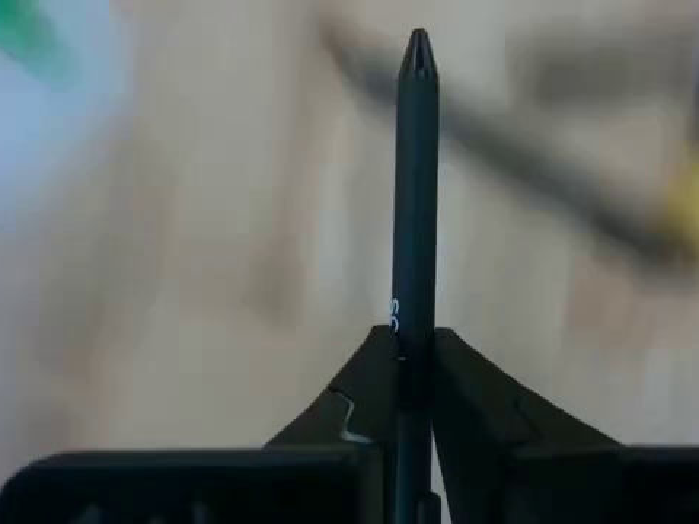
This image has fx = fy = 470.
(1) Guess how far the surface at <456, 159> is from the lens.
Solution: 15.9 cm
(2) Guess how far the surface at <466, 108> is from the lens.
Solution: 16.1 cm
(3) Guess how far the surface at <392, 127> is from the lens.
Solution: 15.7 cm
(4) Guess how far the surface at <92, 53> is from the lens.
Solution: 14.5 cm
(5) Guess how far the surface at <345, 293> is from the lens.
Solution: 14.9 cm
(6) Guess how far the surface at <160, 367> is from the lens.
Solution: 13.9 cm
